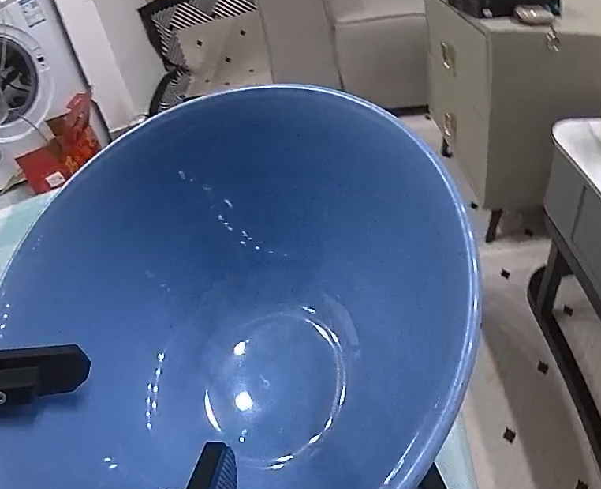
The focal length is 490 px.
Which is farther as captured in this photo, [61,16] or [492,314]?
[61,16]

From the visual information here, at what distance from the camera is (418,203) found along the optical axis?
0.133m

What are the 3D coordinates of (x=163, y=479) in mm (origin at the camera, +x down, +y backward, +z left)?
(84, -157, 51)

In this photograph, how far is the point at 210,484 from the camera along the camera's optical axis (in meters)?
0.094

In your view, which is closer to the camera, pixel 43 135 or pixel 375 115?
pixel 375 115

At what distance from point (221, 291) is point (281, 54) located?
1.245 m

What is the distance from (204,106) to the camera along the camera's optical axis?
0.580 ft

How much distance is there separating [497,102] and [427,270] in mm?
736

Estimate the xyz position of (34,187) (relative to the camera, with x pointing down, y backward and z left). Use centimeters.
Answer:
(-22.4, -143.1, 87.6)

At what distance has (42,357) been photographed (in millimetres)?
145

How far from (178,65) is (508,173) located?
163.9 centimetres

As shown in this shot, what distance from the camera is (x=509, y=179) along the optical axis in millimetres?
857

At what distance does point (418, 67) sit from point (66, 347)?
1368 mm

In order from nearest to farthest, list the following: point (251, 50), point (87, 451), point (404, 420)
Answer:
1. point (404, 420)
2. point (87, 451)
3. point (251, 50)

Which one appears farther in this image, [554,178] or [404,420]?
[554,178]

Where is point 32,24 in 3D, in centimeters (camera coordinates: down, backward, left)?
(-78.4, -132.6, 88.1)

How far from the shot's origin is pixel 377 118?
0.141 metres

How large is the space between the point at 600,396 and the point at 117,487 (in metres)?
0.814

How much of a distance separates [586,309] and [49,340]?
3.063 ft

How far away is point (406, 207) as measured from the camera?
140 mm

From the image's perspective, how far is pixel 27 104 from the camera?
151.5cm

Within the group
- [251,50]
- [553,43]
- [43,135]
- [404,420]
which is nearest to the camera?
[404,420]

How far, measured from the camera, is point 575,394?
68.6 centimetres
